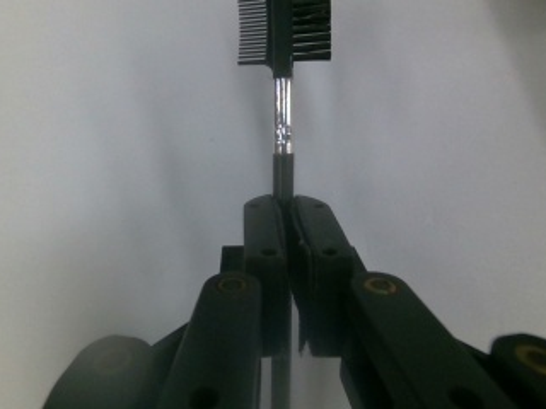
(1) How far back from the lens is point 16,232 (millimeters)? No need to be exact.
Solution: 140 millimeters.
(2) Tell me how far into the scene point 238,43 sits, measured from the camera. I need it in millimeters. No need to be exact.
Solution: I'd estimate 135 millimeters.
(3) Would the brow comb-brush located at 282,103 be more than 100 millimeters from the camera in this shot?
Solution: no
(4) Depth to point 521,218, please. I need it in millimeters. No need to be exact.
Solution: About 129 millimeters.
(5) What's the 3D distance the brow comb-brush located at 282,103 to point 307,80 (millimeters)? No need to be exact.
Solution: It comes to 52 millimeters.
(6) Point 307,80 is how far from the camera (millimeters)? No need to be exact.
Solution: Looks like 134 millimeters.
(7) Judging by depth only, is point 231,307 nearer to the viewer than point 473,259?
Solution: yes
